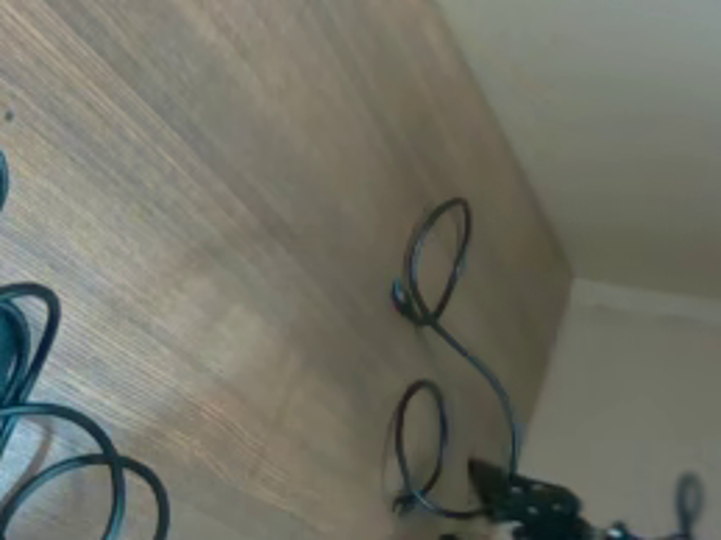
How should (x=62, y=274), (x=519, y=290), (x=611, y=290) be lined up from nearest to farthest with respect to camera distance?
(x=62, y=274)
(x=519, y=290)
(x=611, y=290)

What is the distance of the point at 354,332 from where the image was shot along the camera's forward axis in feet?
2.21

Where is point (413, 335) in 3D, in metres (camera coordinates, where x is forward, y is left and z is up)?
(0.754, -0.040, -0.054)

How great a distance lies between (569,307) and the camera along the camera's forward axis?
1071mm

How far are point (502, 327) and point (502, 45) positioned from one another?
0.29m

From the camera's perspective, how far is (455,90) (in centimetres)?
75.6

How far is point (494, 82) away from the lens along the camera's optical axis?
78.4 centimetres

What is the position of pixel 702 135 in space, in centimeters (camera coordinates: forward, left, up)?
(76.8, -26.2, 10.4)

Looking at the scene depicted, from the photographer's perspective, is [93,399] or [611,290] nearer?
[93,399]

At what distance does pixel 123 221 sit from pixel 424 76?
12.84 inches

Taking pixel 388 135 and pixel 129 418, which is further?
pixel 388 135

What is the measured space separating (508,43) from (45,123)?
42.5cm

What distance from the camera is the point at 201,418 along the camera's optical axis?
0.53m

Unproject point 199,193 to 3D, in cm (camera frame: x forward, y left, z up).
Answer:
(50.1, 9.1, 4.3)

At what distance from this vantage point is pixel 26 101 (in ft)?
1.28

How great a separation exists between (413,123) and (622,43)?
15.4 cm

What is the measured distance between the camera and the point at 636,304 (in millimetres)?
1049

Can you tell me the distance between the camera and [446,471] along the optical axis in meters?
0.85

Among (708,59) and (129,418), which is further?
(708,59)

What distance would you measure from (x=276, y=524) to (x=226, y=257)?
20.3cm

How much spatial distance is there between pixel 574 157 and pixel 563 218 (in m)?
0.12

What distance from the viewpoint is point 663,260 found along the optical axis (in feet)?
3.21

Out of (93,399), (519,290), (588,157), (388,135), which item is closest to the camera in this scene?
(93,399)
